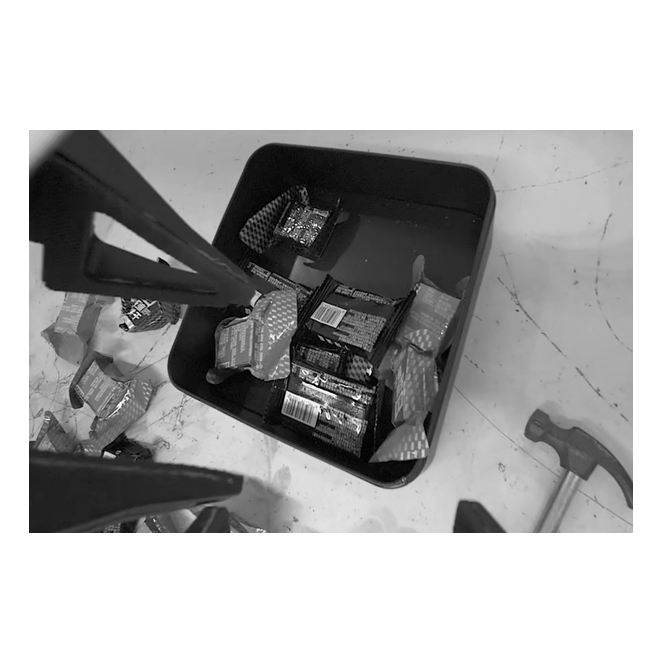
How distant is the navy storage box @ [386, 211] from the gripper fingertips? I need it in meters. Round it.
0.25

